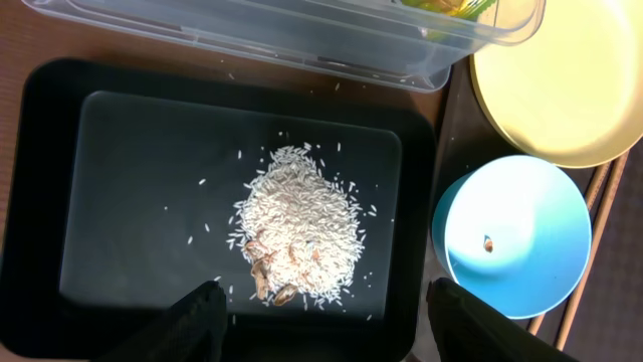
For the rice, what's the left/right correction for the gripper in mm? Format: JSON Count right as positive.

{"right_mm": -18}

Given the gripper's current pointing direction, how far ahead of the fingertips is the rice in mm? Format: JSON

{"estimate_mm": 144}

